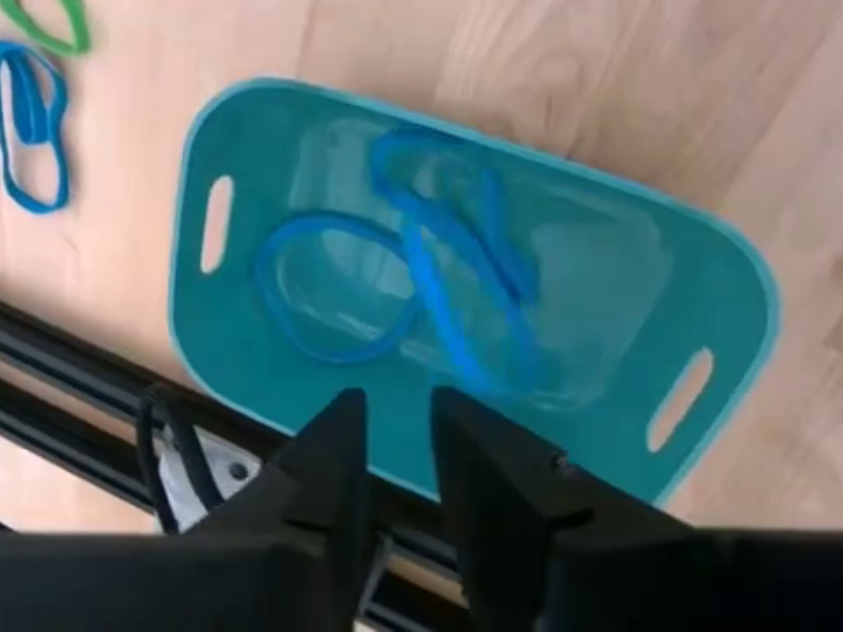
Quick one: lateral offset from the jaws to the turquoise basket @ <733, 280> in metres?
Right: 0.081 m.
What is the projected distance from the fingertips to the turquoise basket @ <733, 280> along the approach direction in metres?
0.031 m.
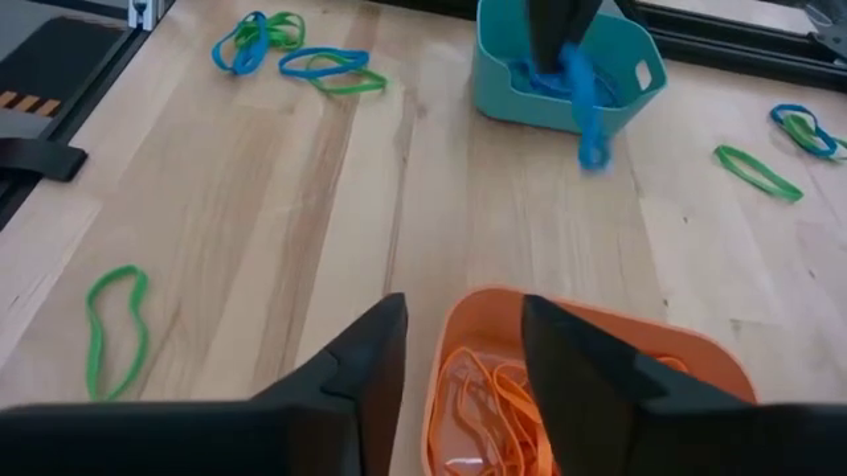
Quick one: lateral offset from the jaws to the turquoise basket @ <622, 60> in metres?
Right: 0.167 m.
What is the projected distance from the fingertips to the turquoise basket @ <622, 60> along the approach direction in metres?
0.323 m.
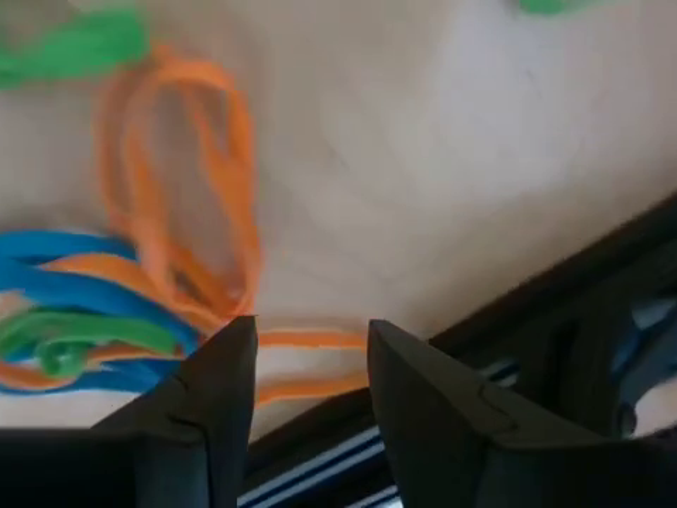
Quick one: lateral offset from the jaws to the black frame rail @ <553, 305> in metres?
Right: 0.076 m.
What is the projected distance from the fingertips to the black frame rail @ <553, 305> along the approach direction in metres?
0.031 m.
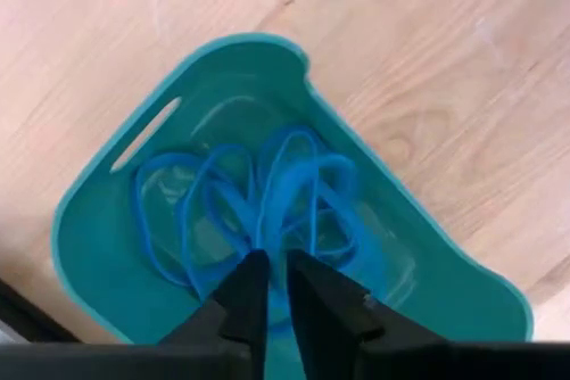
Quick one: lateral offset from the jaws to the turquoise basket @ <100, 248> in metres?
Left: 0.061 m.
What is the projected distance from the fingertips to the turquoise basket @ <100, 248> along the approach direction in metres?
0.024 m.
